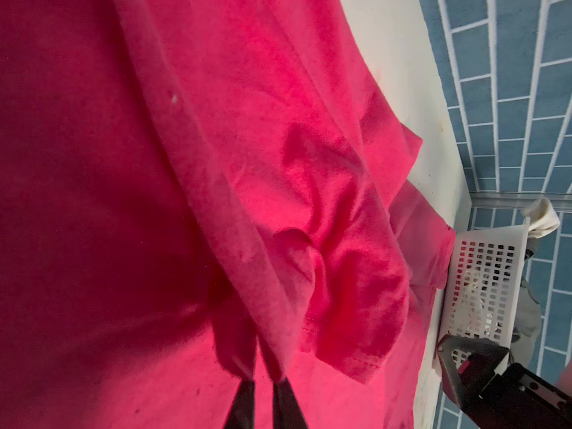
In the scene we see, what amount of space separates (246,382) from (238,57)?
0.110 metres

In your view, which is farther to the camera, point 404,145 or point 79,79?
point 404,145

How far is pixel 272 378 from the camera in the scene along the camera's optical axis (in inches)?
3.85

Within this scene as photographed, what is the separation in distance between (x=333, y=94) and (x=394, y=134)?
0.240 feet

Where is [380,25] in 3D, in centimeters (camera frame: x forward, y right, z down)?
(22.8, 7.2, -13.8)

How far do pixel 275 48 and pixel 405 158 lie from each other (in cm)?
13.4

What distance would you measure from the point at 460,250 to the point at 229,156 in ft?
1.968

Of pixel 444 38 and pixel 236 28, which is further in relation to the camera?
pixel 444 38

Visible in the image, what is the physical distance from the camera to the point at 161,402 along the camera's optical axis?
9.1 cm

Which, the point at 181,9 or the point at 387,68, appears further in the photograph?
the point at 387,68

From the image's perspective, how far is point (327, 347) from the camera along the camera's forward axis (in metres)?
0.153

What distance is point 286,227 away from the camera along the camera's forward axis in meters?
0.131

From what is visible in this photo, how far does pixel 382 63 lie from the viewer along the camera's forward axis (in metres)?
0.239

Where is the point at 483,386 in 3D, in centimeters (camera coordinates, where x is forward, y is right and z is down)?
(24.8, 17.6, 14.5)

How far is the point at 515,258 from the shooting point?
1.641ft

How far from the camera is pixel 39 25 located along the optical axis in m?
0.063

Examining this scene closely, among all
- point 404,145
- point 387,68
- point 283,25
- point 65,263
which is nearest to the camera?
point 65,263

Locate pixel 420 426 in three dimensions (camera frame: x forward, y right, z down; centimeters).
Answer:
(55.9, 27.7, 41.3)

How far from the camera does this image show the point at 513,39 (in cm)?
35.1

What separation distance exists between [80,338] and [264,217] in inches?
2.99

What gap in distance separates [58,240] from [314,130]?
0.112 metres

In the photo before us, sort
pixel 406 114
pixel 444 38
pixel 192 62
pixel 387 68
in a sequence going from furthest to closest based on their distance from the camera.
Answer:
pixel 444 38, pixel 406 114, pixel 387 68, pixel 192 62

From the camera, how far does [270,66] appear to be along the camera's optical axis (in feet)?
0.382
